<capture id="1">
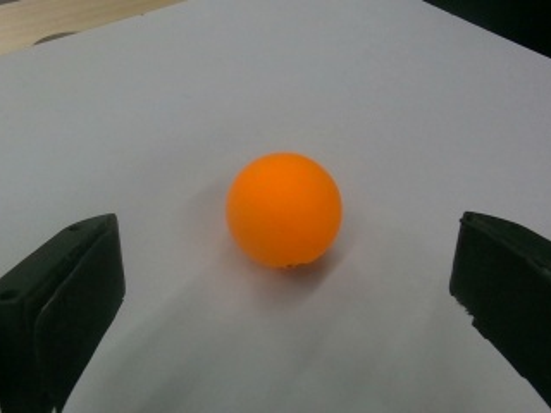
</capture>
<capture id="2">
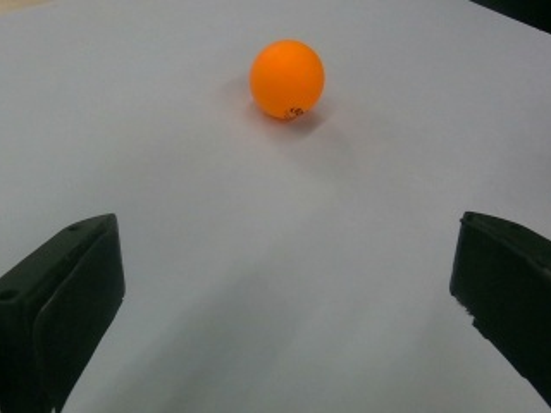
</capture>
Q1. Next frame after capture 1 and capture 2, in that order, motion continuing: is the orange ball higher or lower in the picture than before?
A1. higher

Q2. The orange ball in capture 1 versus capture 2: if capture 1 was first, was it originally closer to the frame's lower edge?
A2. yes

